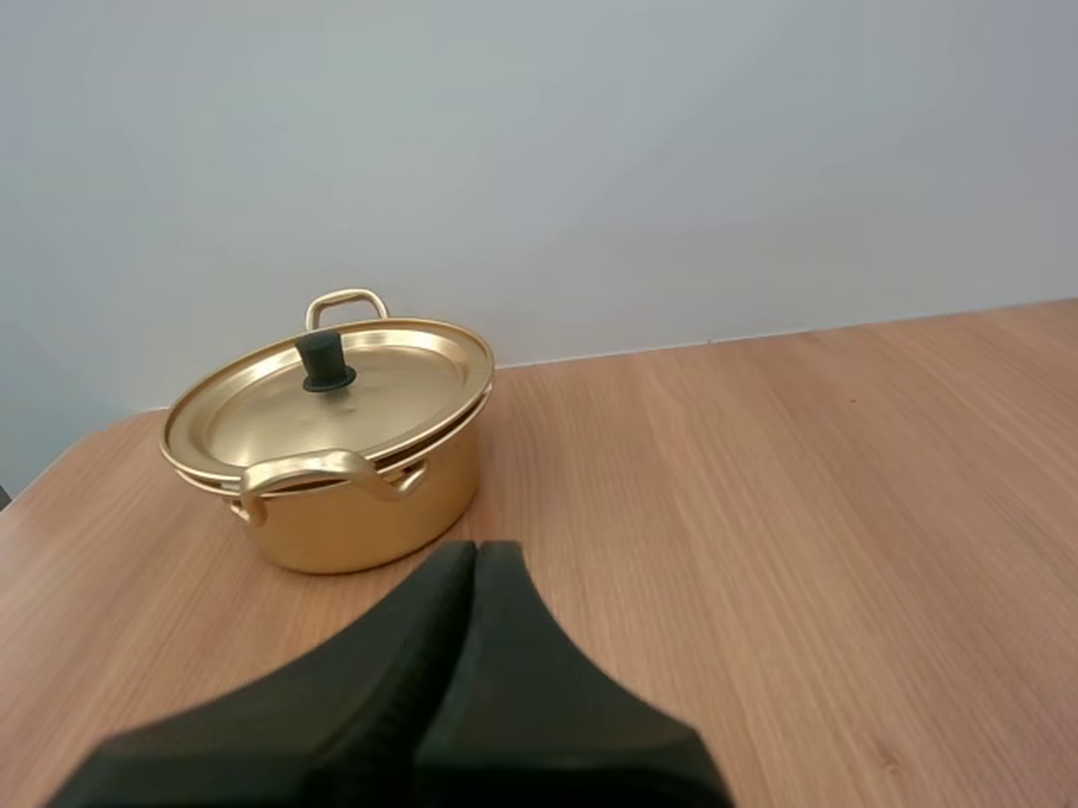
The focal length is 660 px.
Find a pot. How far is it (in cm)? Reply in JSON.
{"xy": [347, 507], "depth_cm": 29.4}
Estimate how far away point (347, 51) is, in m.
0.390
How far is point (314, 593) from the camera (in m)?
0.319
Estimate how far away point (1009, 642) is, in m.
0.249
